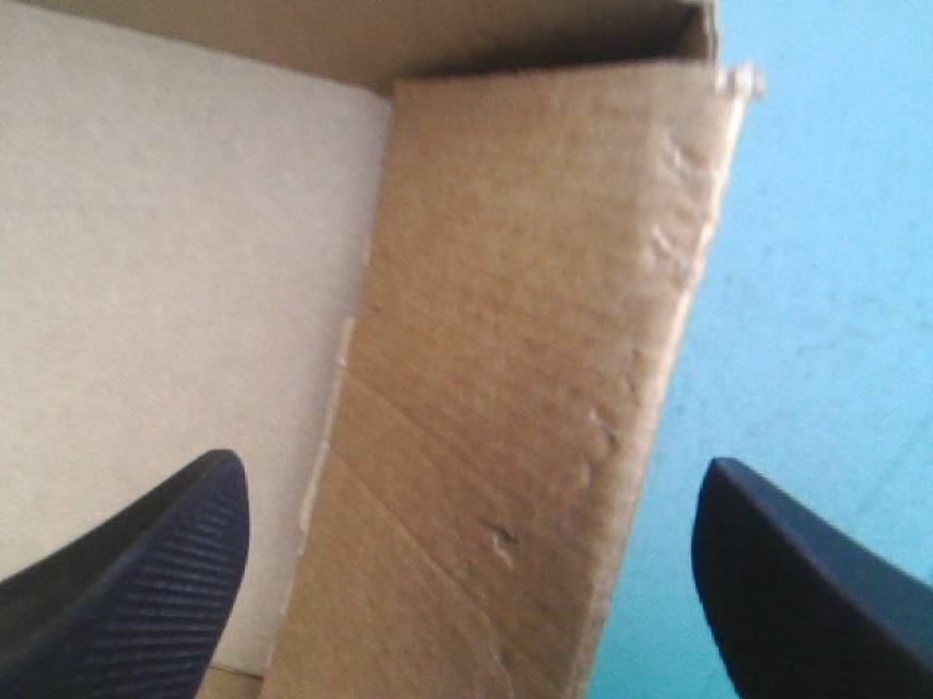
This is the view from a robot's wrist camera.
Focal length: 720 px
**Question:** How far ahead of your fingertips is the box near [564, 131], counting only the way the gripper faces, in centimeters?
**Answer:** 2.4

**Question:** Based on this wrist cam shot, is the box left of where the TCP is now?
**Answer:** nope

